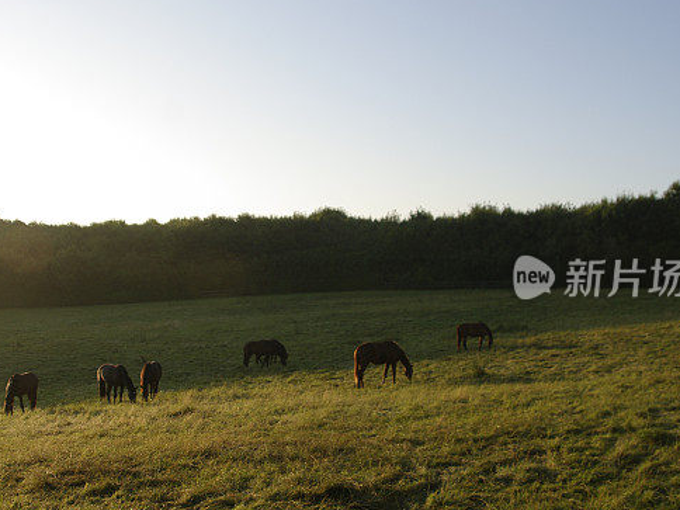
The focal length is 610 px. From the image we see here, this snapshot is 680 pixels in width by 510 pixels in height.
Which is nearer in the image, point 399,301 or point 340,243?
point 399,301

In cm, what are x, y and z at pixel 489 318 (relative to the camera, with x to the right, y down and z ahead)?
(958, 418, 4141)

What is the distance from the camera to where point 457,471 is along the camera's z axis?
36.9ft

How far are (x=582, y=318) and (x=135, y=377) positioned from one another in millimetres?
26291

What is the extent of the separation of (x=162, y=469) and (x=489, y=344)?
22140 millimetres

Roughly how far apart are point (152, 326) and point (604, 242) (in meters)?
45.3

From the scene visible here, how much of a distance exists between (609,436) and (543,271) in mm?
52286

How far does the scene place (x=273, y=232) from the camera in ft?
244

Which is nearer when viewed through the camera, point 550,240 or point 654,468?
point 654,468

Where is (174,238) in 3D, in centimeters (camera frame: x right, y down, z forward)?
(-1996, -201, 7210)

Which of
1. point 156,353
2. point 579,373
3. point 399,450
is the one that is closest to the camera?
point 399,450

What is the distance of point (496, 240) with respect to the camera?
6858 cm

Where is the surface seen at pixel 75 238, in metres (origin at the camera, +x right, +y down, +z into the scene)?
(-31.62, -2.02, 69.97)

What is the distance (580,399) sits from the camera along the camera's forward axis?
16672mm

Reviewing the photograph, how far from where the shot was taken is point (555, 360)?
25543 mm

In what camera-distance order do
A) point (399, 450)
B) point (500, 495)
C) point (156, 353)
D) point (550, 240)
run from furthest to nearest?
point (550, 240), point (156, 353), point (399, 450), point (500, 495)

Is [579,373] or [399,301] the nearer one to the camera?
[579,373]

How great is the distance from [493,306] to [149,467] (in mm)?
38762

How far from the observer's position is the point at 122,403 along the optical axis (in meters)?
19.7

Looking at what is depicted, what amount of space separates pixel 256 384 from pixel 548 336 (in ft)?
52.0

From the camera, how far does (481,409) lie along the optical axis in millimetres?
16019

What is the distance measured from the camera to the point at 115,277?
63515mm

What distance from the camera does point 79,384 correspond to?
2546 centimetres
